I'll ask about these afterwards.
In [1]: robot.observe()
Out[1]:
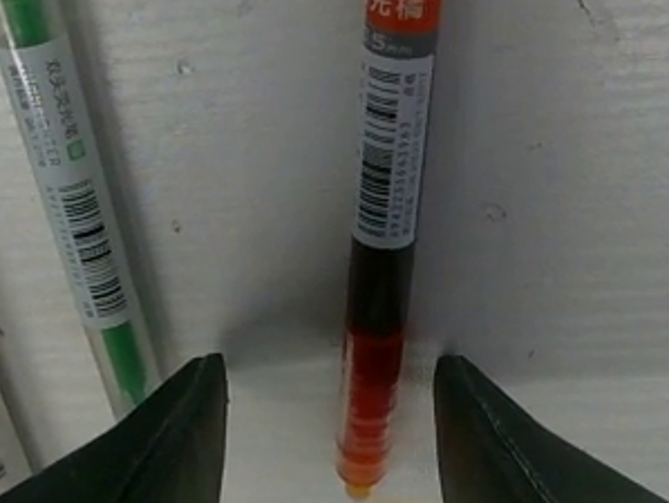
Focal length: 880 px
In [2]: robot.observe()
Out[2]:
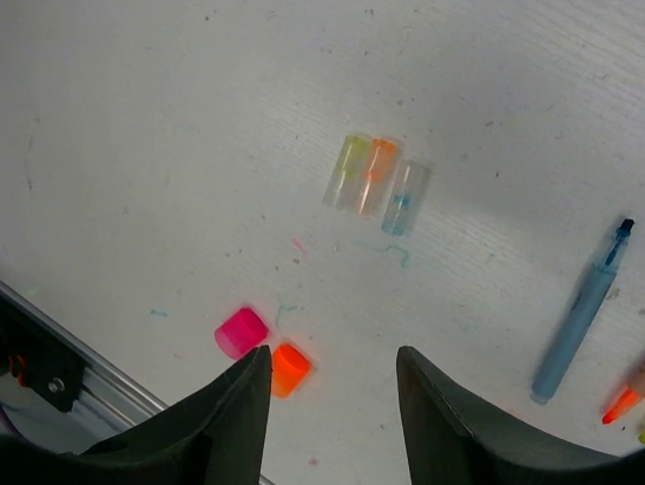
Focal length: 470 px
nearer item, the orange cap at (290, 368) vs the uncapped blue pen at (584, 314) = uncapped blue pen
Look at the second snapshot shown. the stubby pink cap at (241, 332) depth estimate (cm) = 31
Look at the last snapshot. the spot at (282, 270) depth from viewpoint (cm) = 29
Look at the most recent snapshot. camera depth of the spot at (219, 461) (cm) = 8
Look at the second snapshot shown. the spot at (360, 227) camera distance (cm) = 26
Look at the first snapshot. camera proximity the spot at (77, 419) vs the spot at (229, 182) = spot at (229, 182)
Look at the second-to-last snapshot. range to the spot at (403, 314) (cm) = 14
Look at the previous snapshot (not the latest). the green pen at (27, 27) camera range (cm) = 11
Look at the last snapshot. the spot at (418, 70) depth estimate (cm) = 22
